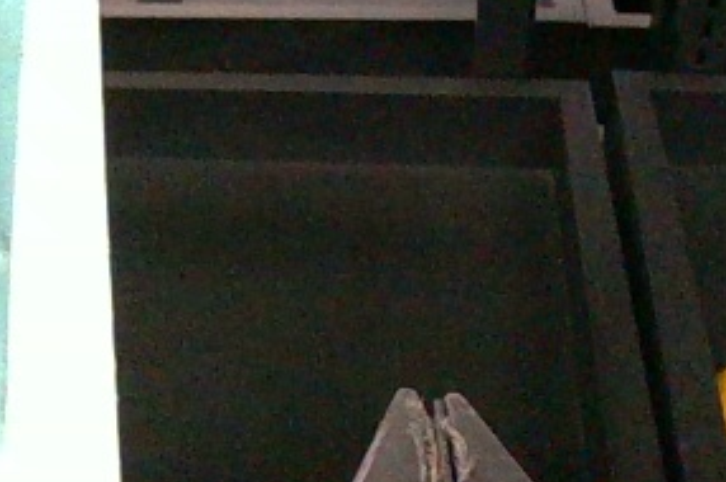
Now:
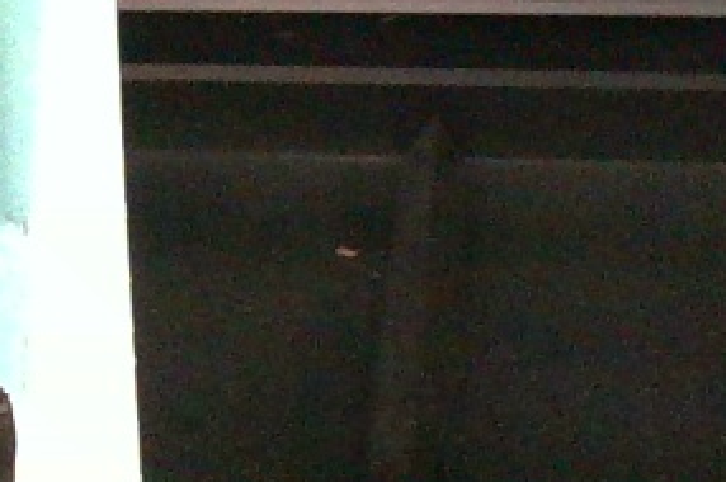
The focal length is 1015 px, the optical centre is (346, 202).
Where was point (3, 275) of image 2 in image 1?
out of view
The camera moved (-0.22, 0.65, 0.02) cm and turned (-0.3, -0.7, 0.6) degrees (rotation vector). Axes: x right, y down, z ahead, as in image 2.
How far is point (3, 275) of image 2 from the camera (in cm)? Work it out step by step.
In image 1: out of view, so can't triangulate
Estimated depth ~ 40.4 cm
